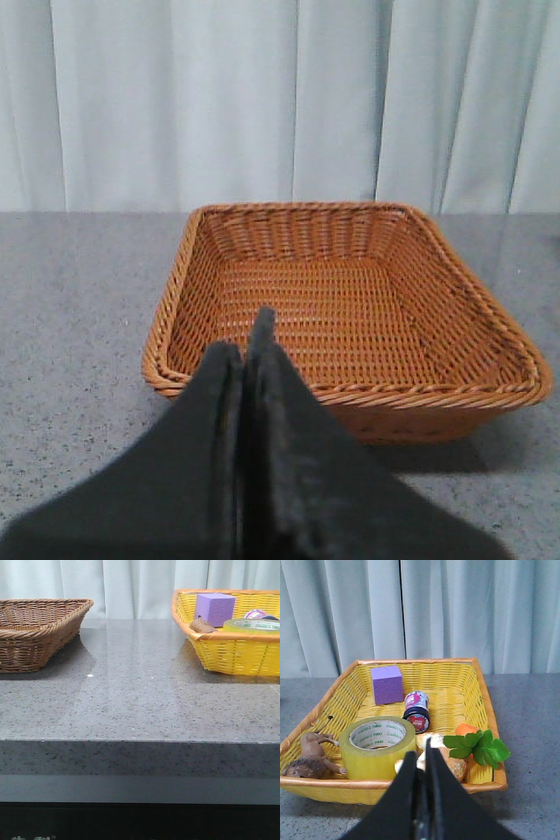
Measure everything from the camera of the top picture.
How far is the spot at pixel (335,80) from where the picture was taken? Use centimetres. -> approx. 72.6 centimeters
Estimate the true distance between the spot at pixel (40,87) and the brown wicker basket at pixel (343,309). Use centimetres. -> approx. 48.8 centimeters
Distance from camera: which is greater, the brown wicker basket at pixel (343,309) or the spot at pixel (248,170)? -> the spot at pixel (248,170)
